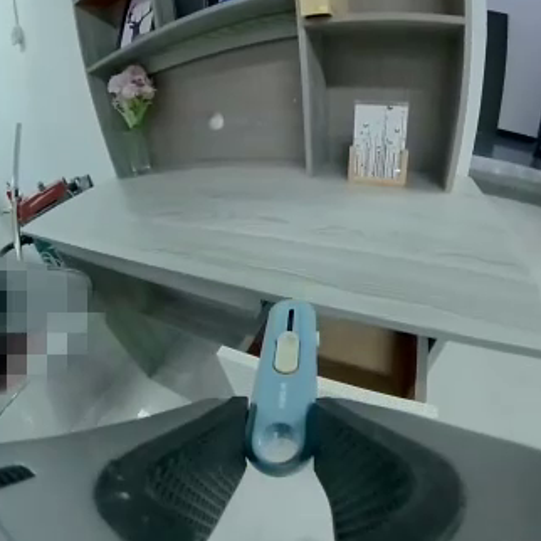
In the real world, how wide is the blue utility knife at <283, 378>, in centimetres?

3.2 centimetres

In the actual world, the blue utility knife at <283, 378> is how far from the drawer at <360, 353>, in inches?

8.7 inches

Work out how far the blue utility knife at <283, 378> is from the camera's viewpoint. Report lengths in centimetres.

12.5 centimetres

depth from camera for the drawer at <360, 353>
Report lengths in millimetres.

314 millimetres

